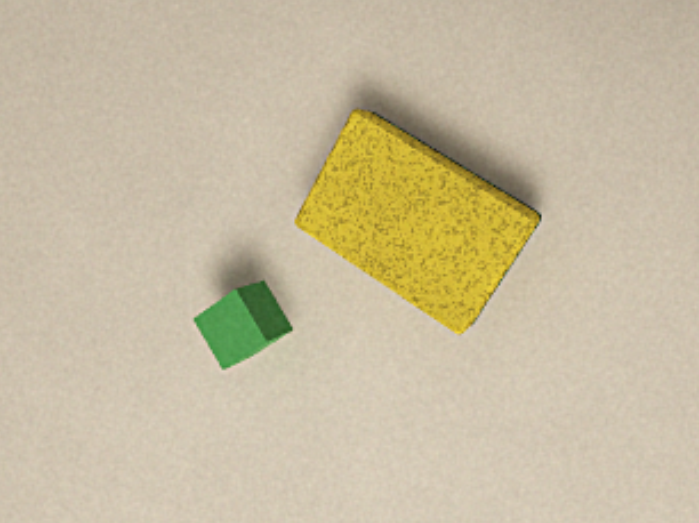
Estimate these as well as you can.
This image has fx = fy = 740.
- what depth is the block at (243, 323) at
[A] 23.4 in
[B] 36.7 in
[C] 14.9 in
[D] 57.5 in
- [C] 14.9 in
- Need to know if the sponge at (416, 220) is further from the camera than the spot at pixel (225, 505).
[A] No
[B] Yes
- [A] No
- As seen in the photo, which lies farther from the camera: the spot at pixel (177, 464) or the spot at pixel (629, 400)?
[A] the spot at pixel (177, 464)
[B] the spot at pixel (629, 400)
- [A] the spot at pixel (177, 464)
